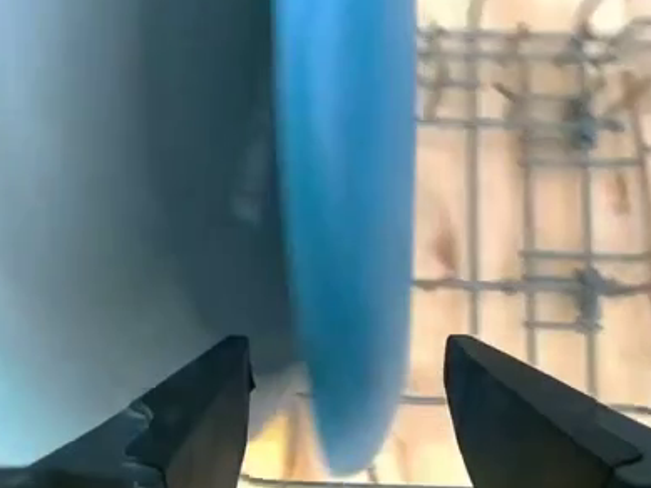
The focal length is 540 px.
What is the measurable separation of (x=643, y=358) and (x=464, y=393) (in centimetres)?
31.1

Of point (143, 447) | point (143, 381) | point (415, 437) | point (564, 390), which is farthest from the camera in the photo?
point (415, 437)

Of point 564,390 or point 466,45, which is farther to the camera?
point 466,45

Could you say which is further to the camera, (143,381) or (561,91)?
(561,91)

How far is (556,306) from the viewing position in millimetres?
350

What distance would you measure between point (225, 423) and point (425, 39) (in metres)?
0.344

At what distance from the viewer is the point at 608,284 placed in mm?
352

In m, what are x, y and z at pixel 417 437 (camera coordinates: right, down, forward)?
(0.058, 0.123, 0.340)

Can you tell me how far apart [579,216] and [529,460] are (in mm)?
316

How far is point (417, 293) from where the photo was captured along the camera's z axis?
35.1cm

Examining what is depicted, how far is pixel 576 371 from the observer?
1.134ft

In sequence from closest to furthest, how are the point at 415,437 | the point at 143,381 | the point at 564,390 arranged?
1. the point at 564,390
2. the point at 143,381
3. the point at 415,437

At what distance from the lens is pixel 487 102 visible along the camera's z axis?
36.4cm

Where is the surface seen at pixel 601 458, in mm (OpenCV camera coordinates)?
(31, 24, 61)

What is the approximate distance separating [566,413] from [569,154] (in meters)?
0.326

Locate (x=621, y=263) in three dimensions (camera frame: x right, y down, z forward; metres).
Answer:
(0.191, 0.013, 0.353)

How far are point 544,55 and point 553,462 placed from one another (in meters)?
0.355

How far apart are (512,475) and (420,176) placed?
293 mm

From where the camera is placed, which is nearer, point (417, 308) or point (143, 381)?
point (143, 381)

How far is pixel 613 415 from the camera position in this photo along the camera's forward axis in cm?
7.2

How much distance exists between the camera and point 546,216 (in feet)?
1.169

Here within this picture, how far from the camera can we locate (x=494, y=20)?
371mm

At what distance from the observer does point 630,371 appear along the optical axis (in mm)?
346
